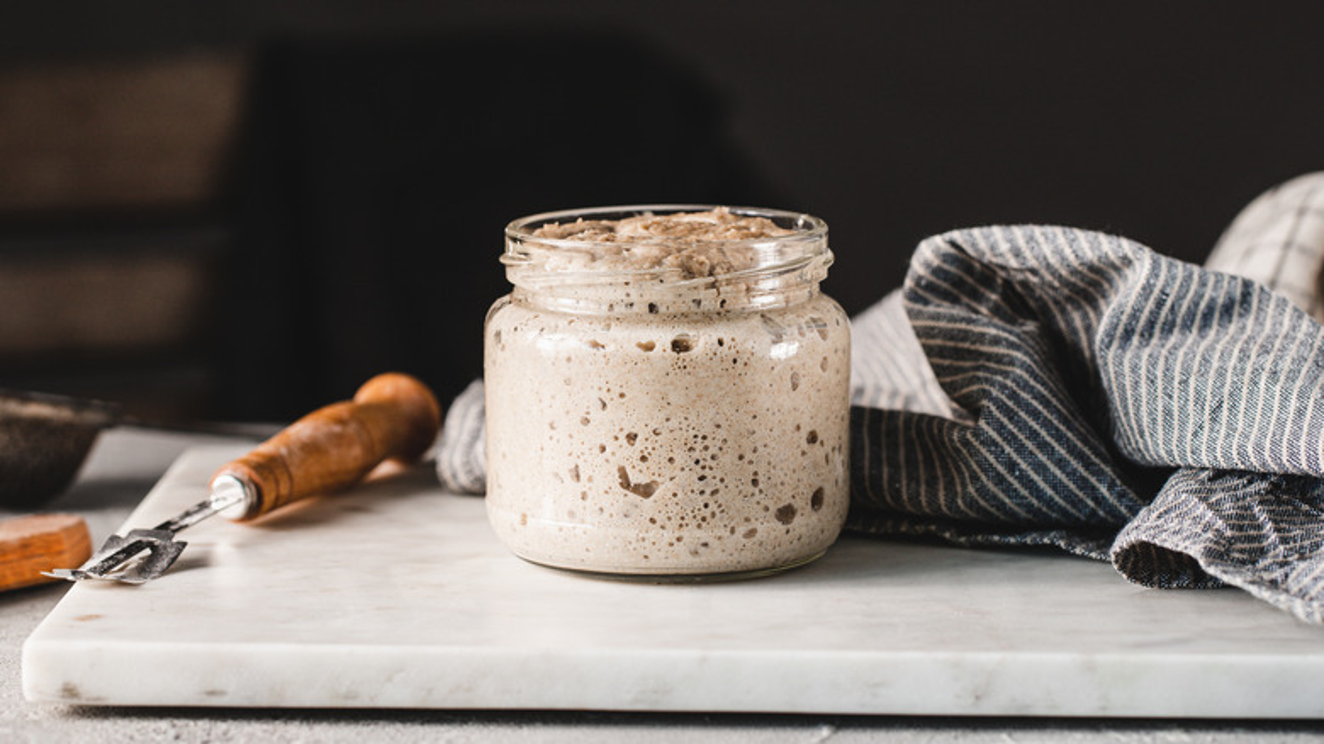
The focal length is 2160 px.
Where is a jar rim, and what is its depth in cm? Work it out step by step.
Pixel: (635, 211)
Edge pixels: (506, 225), (825, 225)
Size in pixels = 825 − 506 = 319 px
Physical size ≈ 8.4 cm
Distance from the camera = focal length × physical size / size in pixels = 2160 × 8.4 / 319 = 56.9 cm
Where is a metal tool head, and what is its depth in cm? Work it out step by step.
Pixel: (129, 558)
Edge pixels: (46, 574), (187, 544)
Size in pixels = √((187 − 46)² + (574 − 544)²) = 144 px
Physical size ≈ 3.7 cm
Distance from the camera = focal length × physical size / size in pixels = 2160 × 3.7 / 144 = 55.5 cm
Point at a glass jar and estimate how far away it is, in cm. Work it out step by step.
Pixel: (667, 396)
Edge pixels: (488, 321), (847, 474)
Size in pixels = √((847 − 488)² + (474 − 321)²) = 390 px
Physical size ≈ 9.6 cm
Distance from the camera = focal length × physical size / size in pixels = 2160 × 9.6 / 390 = 53.2 cm
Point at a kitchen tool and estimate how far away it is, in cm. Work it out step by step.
Pixel: (286, 473)
Edge pixels: (48, 574), (431, 394)
Size in pixels = √((431 − 48)² + (574 − 394)²) = 423 px
Physical size ≈ 12.1 cm
Distance from the camera = focal length × physical size / size in pixels = 2160 × 12.1 / 423 = 61.8 cm
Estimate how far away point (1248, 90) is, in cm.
89.1
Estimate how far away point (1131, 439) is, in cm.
55.9
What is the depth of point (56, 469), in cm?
65.9
